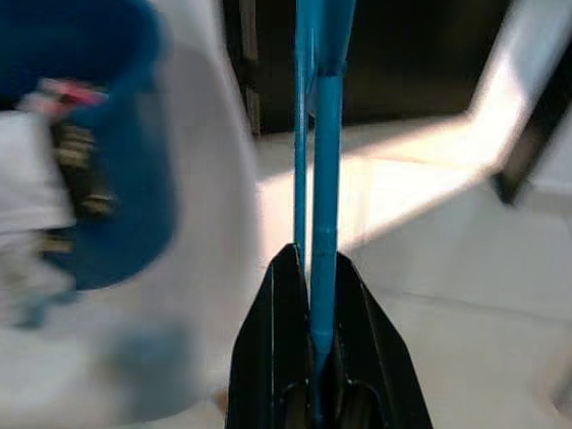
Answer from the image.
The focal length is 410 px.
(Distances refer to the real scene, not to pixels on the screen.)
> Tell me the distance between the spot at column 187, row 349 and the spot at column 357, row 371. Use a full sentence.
The distance of the spot at column 187, row 349 from the spot at column 357, row 371 is about 18.6 in.
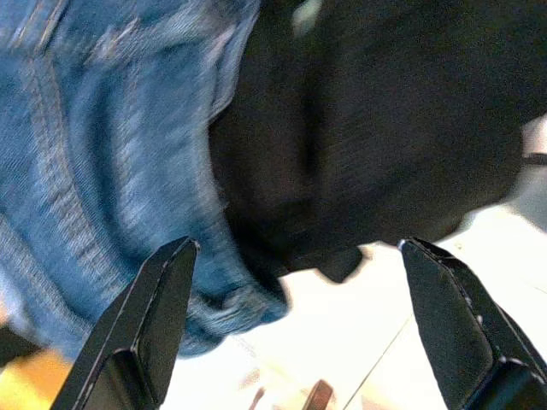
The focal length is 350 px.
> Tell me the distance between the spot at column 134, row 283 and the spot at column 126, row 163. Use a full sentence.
The distance of the spot at column 134, row 283 from the spot at column 126, row 163 is about 3.4 in.
